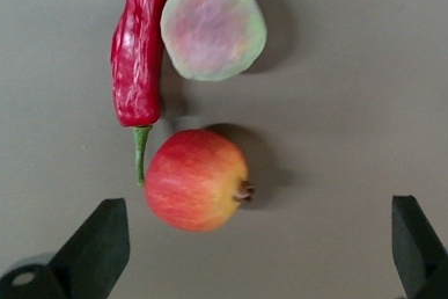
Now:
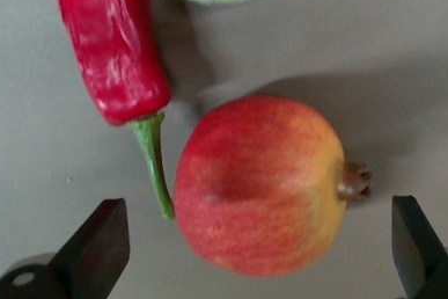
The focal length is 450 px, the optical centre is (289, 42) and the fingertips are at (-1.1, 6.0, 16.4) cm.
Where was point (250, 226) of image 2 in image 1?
[180, 200]
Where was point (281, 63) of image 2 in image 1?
[227, 114]
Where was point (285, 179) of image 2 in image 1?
[205, 180]
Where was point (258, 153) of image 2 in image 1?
[195, 163]
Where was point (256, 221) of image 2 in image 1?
[184, 198]
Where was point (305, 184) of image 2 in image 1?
[214, 186]
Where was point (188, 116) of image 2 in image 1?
[166, 129]
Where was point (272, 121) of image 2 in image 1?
[208, 148]
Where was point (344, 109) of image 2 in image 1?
[255, 150]
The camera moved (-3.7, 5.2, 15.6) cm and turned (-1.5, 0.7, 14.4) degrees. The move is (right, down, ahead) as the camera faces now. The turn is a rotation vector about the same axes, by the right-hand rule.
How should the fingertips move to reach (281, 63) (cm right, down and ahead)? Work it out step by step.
Match in image 1: (227, 114)
Lens distortion: small
Without the rotation = (227, 114) rotated by (1.5, -0.7, -14.4) degrees = (240, 116)
Disparity in y = 116 - 63 = 53 px
Pixels from centre = 116 - 42 = 74 px
Depth = (focal length * move down - pixels from centre * move ahead) / disparity = (450 * 5.2 - 74 * 15.6) / 53 = (2340 - 1154.4) / 53 = 1185.6 / 53 = 22.4 cm
Right of the camera = (x - centre x) * depth / focal length = (281 - 289) * 22.4 / 450 = -0.4 cm
Down from the camera = (y - centre y) * depth / focal length = (63 - 42) * 22.4 / 450 = 1.0 cm
From the fingertips = (right, down, depth) - fingertips = (-0.4, 1.0, 22.4) - (-1.1, 6.0, 16.4) = (0.7, -5.0, 6.0) cm
Would closing now pinch that exact spot? no
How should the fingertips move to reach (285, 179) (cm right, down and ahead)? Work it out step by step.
Match in image 1: (205, 180)
Lens distortion: small
Without the rotation = (205, 180) rotated by (1.5, -0.7, -14.4) degrees = (235, 185)
Disparity in x = 235 - 285 = -50 px
Pixels from centre = 235 - 289 = -54 px
Depth = (focal length * move right - pixels from centre * move ahead) / disparity = (450 * (-3.7) - (-54) * 15.6) / (-50) = (-1665 - (-842.4)) / (-50) = -822.6 / (-50) = 16.5 cm
Right of the camera = (x - centre x) * depth / focal length = (285 - 289) * 16.5 / 450 = -0.1 cm
Down from the camera = (y - centre y) * depth / focal length = (179 - 42) * 16.5 / 450 = 5.0 cm
From the fingertips = (right, down, depth) - fingertips = (-0.1, 5.0, 16.5) - (-1.1, 6.0, 16.4) = (1.0, -1.0, 0.1) cm
Would closing now pinch that exact spot? yes
